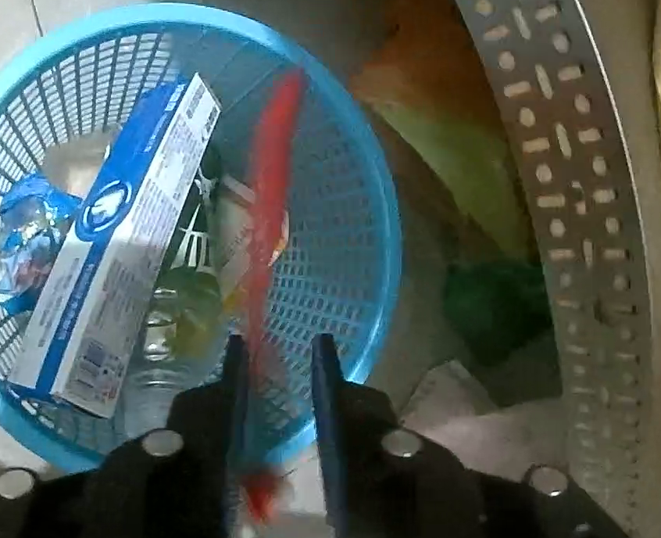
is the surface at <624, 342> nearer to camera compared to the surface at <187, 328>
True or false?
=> True
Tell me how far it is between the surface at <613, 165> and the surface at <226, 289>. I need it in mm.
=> 267 millimetres
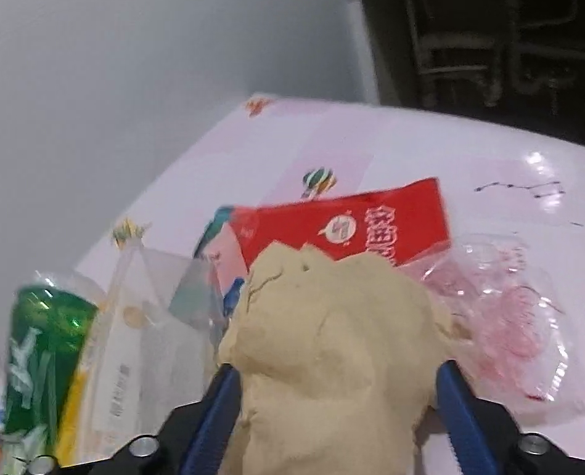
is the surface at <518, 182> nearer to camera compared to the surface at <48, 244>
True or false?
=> True
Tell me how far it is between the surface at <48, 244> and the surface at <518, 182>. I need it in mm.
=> 509 millimetres
